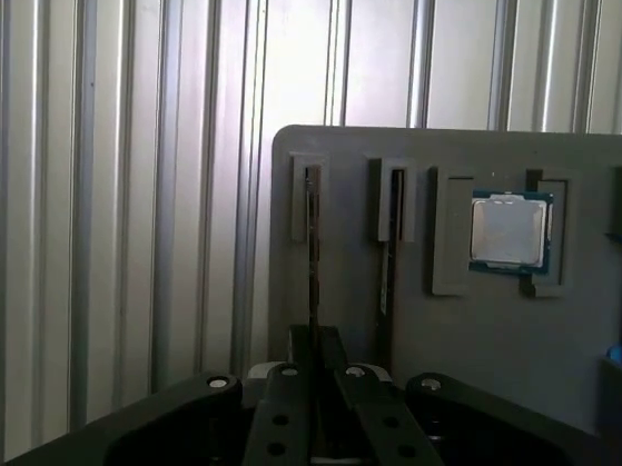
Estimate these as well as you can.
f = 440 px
In the real world, how wide is the square chip?
=> about 32 millimetres
How far does the camera sit from the square chip?
=> about 194 millimetres
